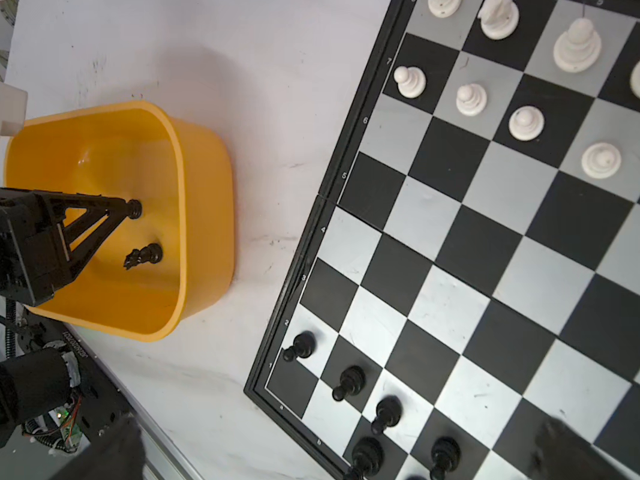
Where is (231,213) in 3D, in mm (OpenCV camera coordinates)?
(-71, -21, 326)

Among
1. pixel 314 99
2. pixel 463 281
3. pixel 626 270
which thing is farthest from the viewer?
pixel 314 99

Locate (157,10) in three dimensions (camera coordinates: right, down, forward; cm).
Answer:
(-14.8, -19.7, 36.2)

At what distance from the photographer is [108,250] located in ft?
1.386

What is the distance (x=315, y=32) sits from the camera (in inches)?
11.10

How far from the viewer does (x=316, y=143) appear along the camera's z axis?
0.291m

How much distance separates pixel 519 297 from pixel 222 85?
0.266 m

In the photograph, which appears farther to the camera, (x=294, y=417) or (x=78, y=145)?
(x=78, y=145)

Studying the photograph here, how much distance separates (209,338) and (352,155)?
0.208 m

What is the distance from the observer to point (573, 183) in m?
0.194

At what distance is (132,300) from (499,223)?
1.050ft

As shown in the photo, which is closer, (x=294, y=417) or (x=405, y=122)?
(x=405, y=122)

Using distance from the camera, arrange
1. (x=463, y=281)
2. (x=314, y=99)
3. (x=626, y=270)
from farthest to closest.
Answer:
1. (x=314, y=99)
2. (x=463, y=281)
3. (x=626, y=270)

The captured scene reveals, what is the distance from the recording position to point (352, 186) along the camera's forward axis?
0.843 ft

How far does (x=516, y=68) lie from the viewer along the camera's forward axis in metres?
0.201

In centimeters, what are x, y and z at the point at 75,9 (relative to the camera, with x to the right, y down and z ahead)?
(-25.9, -23.0, 42.4)

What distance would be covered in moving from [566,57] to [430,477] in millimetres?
231

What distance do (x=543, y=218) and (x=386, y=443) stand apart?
16.1cm

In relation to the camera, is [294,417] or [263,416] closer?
[294,417]

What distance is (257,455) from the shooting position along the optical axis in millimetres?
350

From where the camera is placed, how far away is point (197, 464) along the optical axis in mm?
390

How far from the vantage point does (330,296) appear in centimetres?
27.4

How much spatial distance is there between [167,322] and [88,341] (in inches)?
7.92
